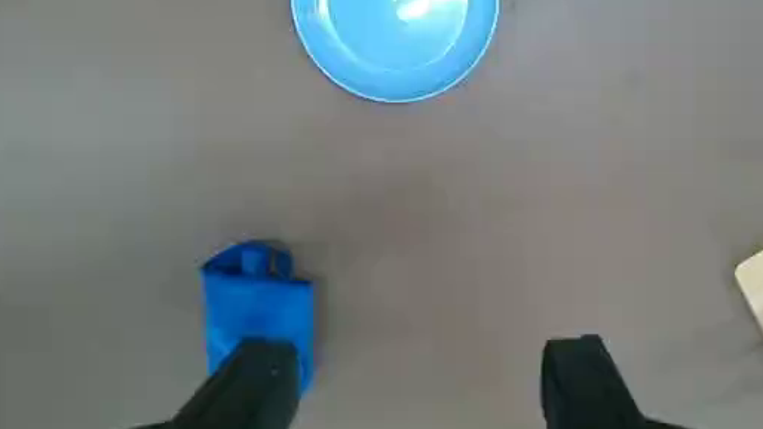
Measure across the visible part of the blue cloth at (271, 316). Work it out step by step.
True size ≈ 10.5 cm
Edges: (204, 318), (311, 316)
Size in the image = √((311 − 204)² + (318 − 316)²) = 107 px
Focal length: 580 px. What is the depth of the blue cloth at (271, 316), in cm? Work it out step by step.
Distance = focal length × true size ÷ size in the image = 580 × 10.5 ÷ 107 = 56.9 cm
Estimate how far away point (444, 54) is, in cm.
57.5
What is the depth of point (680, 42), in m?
0.588
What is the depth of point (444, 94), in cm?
59.0
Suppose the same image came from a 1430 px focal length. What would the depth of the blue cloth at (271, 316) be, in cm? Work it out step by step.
Distance = focal length × true size ÷ size in the image = 1430 × 10.5 ÷ 107 = 140.3 cm
